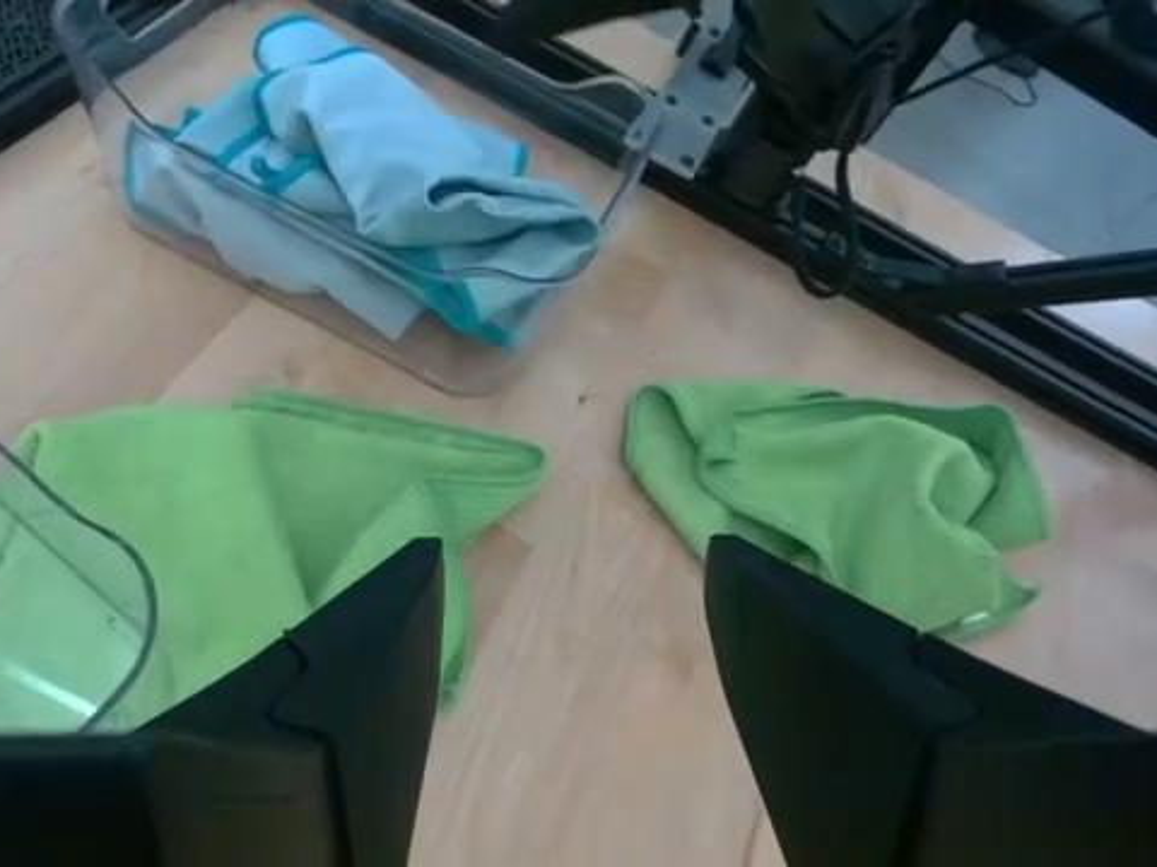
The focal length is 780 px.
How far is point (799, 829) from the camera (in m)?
0.081
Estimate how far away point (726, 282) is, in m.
0.512
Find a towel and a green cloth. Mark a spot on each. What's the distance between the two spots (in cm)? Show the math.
Towel: at (326, 140), depth ≈ 36.3 cm
Green cloth: at (878, 490), depth ≈ 38.5 cm
Difference in the image plane ≈ 31.5 cm
Depth difference = 38.5 - 36.3 = 2.2 cm
Distance = sqrt(difference in the image plane^2 + depth difference^2) = sqrt(31.5^2 + 2.2^2) = 31.6 cm
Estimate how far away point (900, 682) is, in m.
0.065
